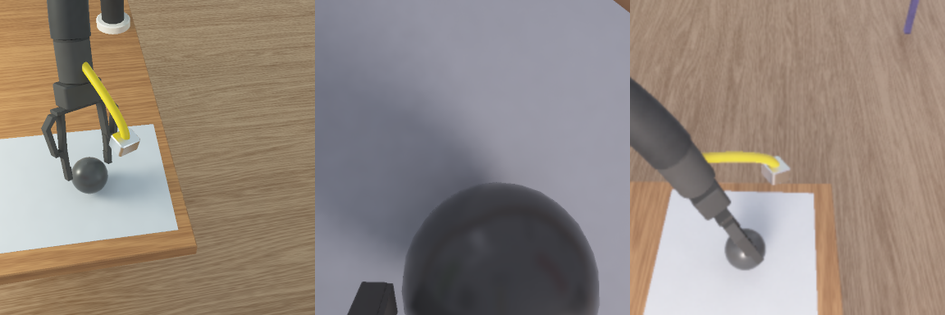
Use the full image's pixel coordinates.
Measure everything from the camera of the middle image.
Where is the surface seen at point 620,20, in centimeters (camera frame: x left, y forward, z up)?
(-6.3, 14.6, 5.9)

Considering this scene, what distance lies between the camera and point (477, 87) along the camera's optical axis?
14.4cm

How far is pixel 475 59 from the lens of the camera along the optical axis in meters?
0.141

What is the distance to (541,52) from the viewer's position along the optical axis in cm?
14.5

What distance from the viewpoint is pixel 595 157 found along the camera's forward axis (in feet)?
0.520

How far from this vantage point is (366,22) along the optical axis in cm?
13.3

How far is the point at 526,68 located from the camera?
0.476 feet

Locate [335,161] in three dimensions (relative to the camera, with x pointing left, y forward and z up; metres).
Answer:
(0.054, 0.142, -0.001)

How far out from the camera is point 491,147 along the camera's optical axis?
0.494 ft

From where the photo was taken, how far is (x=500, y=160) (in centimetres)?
15.2
